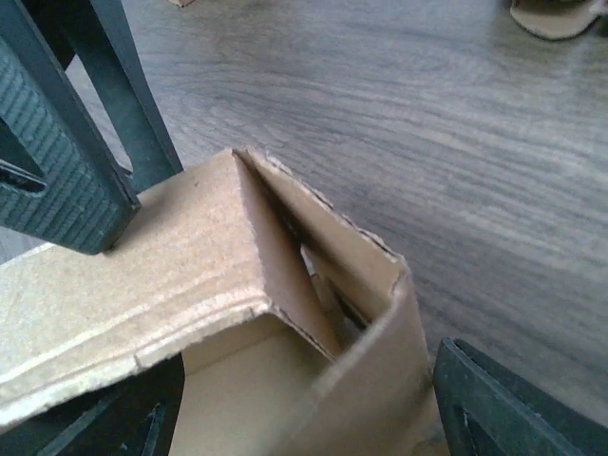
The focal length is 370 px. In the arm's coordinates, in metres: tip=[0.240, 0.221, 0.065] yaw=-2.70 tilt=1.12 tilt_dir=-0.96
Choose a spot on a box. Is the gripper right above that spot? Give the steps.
Box: pixel (205, 279)
Where the gripper would land: (308, 361)
Gap right in the image ≈ -0.004 m
Gap up in the image ≈ 0.001 m
Image right, in the arm's axes = (cos(yaw), sin(yaw)) = (cos(-2.70), sin(-2.70)) = (-0.904, -0.427)
Image up, in the arm's axes = (-sin(yaw), cos(yaw)) = (0.427, -0.904)
Move = gap right × image right + gap up × image up = -0.004 × (-0.904, -0.427) + 0.001 × (0.427, -0.904) = (0.004, 0.001) m
New position = tip + move = (0.240, 0.221) + (0.004, 0.001) = (0.244, 0.222) m
Length of the move = √(0.004² + 0.001²) = 0.004 m
Lined up (within 0.02 m)? 0.004 < 0.02, so yes
